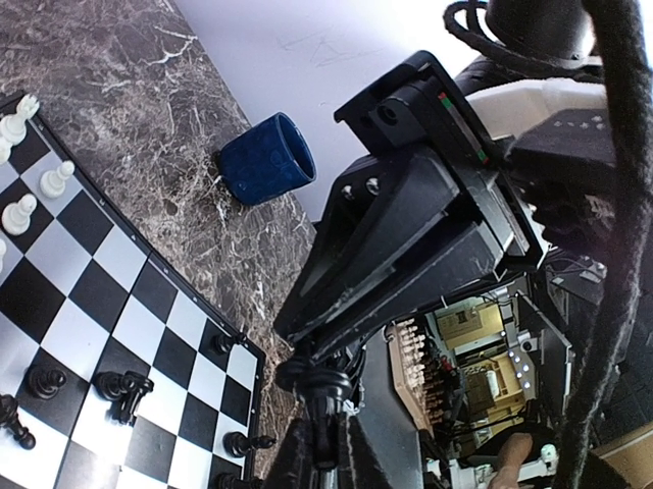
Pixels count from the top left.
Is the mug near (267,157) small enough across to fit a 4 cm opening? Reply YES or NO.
NO
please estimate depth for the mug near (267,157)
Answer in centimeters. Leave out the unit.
35.9
